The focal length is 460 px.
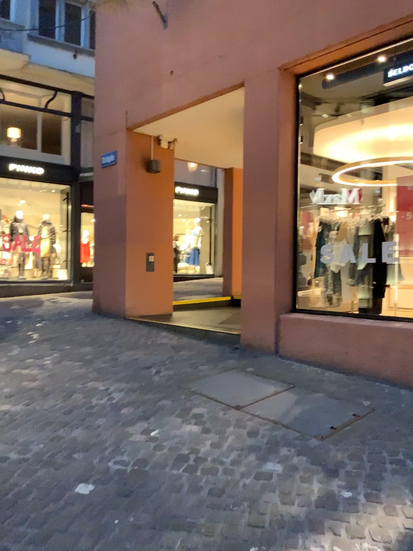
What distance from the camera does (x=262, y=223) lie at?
4875 millimetres

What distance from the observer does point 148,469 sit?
97.9 inches

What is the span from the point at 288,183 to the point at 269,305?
4.31ft

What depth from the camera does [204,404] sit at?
11.3 feet

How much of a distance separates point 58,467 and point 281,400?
1.70 meters

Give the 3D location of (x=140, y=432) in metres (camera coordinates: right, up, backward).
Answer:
(-0.43, -1.06, -2.96)

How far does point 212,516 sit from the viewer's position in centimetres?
206

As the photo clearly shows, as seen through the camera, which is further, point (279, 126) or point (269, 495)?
point (279, 126)

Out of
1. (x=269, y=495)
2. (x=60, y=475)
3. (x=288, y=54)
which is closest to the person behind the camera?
(x=269, y=495)

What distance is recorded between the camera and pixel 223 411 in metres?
3.31

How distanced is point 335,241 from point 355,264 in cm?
33

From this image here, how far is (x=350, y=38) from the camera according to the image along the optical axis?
421 centimetres

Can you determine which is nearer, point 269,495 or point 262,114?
point 269,495

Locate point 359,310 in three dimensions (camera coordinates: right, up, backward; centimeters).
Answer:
(162, -43, -482)

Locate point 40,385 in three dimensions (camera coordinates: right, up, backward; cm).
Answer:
(-140, -99, -388)

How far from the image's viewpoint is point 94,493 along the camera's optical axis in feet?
7.43

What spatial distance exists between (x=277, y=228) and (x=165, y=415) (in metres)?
2.39

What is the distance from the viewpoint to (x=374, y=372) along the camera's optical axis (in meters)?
4.00

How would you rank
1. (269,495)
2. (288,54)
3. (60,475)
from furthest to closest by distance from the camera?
(288,54) → (60,475) → (269,495)

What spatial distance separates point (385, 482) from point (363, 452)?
32 centimetres

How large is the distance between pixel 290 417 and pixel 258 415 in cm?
22

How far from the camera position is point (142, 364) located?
449cm

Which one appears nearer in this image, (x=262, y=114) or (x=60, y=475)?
(x=60, y=475)
